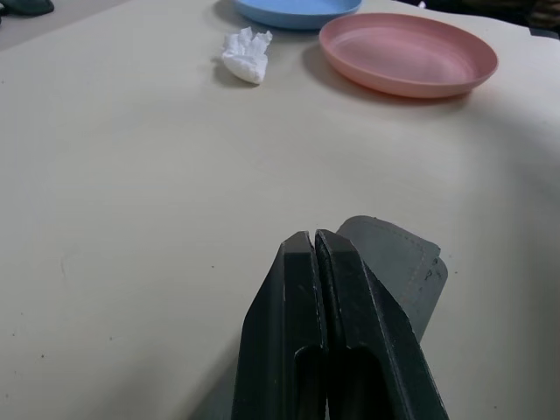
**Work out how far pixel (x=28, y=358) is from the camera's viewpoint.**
~15.3 centimetres

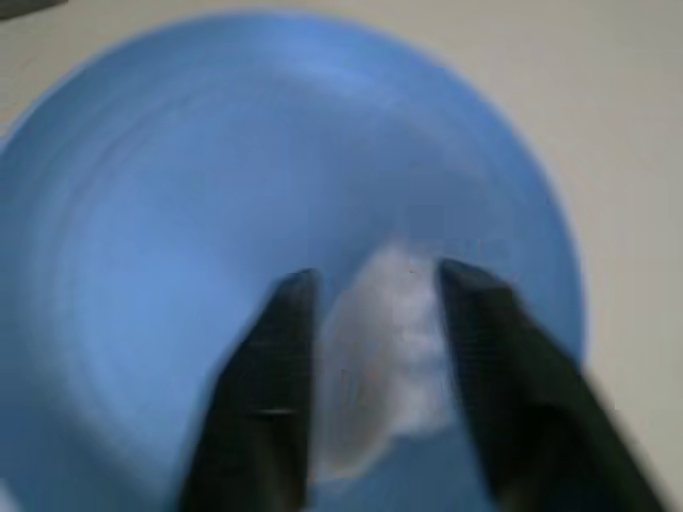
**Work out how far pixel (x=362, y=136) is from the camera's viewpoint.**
~16.9 centimetres

